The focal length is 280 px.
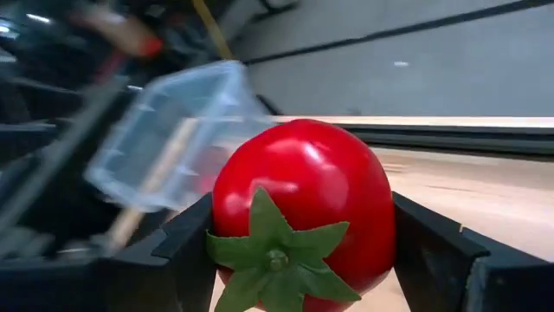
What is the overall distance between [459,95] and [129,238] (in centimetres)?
138.9

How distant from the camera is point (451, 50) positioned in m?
1.423

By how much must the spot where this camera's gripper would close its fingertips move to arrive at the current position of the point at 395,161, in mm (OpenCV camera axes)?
(111, -13, 195)

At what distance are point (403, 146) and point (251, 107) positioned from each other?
17.7 cm

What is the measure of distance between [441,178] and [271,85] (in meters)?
2.165

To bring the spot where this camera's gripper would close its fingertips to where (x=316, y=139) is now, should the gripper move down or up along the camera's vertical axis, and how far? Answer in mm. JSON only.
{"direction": "up", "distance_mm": 24}

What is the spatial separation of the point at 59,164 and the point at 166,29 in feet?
5.735

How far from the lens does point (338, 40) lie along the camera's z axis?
6.830 feet

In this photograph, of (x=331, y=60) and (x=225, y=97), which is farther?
(x=331, y=60)

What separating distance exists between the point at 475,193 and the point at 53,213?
33.15 inches

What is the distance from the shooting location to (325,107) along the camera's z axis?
177.4 centimetres

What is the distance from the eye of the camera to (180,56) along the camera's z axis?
2944mm

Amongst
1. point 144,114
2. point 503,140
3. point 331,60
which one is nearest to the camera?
point 503,140

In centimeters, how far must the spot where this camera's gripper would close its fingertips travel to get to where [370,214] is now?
3.1

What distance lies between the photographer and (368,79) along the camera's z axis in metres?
1.680

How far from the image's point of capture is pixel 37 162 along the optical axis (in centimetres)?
70.3

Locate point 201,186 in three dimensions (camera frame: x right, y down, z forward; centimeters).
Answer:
(-8.4, 3.1, 29.0)

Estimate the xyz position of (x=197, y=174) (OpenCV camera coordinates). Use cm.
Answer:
(-8.5, 1.8, 28.1)

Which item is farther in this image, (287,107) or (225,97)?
(287,107)

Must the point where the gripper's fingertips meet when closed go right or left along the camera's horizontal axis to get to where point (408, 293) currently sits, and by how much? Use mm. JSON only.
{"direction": "right", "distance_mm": 28}

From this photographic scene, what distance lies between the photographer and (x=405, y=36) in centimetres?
168.0

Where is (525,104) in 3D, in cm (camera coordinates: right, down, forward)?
(94.2, -20.2, 107.9)

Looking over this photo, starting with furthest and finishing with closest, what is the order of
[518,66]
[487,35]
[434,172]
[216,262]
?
[487,35] > [518,66] > [434,172] > [216,262]

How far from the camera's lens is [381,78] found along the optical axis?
1620mm

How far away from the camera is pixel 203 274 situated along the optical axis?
3.03 inches

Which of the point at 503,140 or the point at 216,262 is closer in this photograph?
the point at 216,262

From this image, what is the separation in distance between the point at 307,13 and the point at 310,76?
3.119ft
